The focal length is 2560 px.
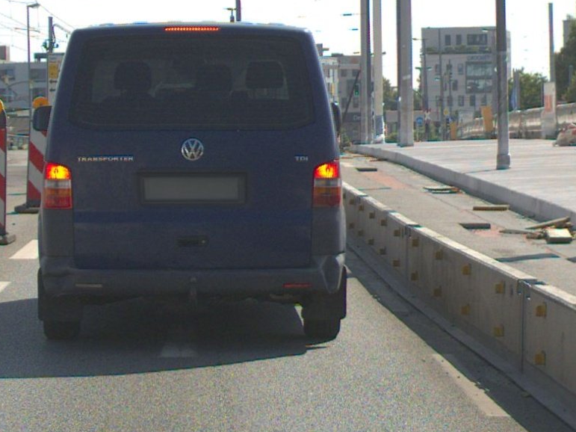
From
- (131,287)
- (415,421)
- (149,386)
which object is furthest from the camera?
(131,287)

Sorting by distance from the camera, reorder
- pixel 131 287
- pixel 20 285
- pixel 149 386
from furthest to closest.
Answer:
pixel 20 285, pixel 131 287, pixel 149 386

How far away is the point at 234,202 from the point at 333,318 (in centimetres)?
95

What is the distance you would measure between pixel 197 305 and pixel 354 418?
271 cm

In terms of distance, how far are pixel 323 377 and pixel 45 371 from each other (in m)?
1.59

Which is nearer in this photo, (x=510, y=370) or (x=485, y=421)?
(x=485, y=421)

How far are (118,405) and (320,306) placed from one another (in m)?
2.99

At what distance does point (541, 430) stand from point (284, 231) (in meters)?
3.44

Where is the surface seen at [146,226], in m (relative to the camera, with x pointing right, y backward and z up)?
(-0.82, -14.80, -0.06)

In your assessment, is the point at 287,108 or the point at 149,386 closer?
the point at 149,386

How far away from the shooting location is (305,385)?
1353cm

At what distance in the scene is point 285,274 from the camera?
14.9m

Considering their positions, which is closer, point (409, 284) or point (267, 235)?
point (267, 235)

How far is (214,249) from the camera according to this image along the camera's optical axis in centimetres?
1476

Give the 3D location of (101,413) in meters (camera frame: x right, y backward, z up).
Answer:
(-0.90, -12.37, -0.95)

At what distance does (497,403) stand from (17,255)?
11.9 m

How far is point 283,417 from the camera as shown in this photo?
12224mm

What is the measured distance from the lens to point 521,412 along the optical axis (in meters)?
12.4

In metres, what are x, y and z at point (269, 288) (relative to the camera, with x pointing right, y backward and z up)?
(-0.11, -14.80, -0.41)

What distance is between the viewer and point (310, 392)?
13.3m

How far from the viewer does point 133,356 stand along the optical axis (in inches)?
594

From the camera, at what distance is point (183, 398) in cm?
1297

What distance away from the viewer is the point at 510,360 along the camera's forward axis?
14.7m
